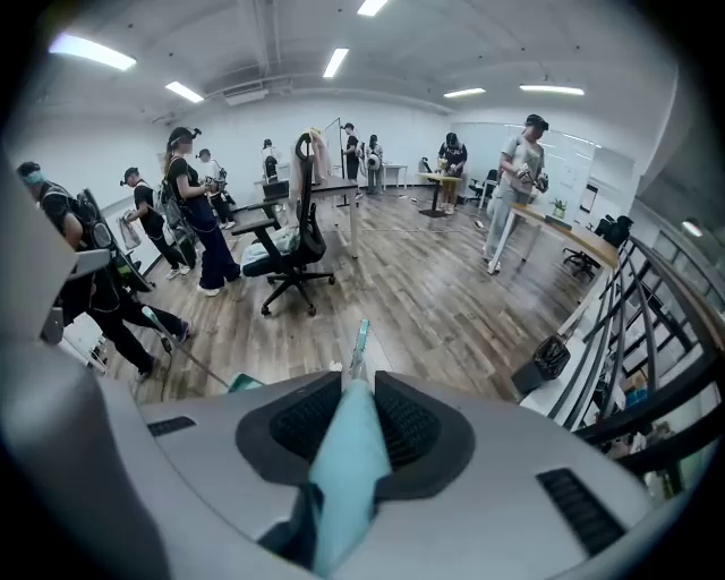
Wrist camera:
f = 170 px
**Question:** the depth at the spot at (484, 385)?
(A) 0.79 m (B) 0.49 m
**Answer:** A

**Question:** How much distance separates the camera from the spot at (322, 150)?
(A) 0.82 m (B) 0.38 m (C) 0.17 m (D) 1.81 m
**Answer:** A

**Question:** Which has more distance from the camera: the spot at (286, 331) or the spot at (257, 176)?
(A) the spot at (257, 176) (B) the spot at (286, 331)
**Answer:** A

